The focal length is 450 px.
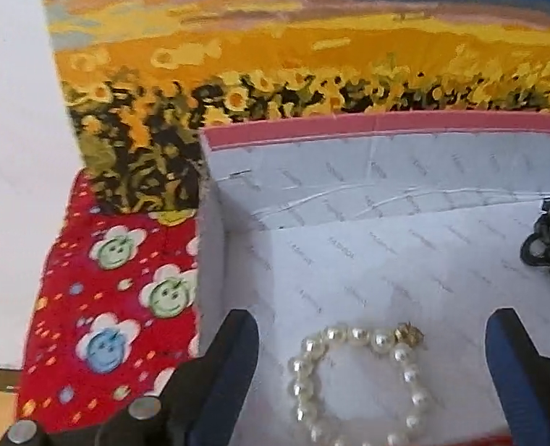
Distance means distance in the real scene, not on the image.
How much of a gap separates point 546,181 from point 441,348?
154 millimetres

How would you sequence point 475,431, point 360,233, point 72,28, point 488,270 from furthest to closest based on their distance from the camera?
point 360,233 → point 488,270 → point 72,28 → point 475,431

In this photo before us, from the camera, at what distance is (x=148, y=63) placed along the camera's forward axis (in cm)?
24.6

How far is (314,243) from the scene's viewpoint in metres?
0.287

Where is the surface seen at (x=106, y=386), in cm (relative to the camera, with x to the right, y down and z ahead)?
(-10.1, 9.2, 23.1)

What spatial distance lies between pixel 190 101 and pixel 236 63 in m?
0.038

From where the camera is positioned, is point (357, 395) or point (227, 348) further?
point (357, 395)

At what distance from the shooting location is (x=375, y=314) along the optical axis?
0.247 m

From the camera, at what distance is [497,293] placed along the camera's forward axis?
247 millimetres

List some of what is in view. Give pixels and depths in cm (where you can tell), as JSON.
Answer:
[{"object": "pearl bracelet", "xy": [357, 389]}, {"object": "open white box", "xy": [433, 176], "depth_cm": 27.3}]

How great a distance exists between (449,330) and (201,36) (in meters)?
0.220

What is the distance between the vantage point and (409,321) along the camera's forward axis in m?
0.242

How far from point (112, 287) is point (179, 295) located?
48 millimetres

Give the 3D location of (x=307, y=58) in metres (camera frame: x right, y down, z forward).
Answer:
(0.016, -0.096, 0.246)

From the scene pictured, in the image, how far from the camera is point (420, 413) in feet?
0.672

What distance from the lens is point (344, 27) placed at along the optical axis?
232mm

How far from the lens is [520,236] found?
0.898 feet

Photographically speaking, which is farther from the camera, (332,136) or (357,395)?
(332,136)
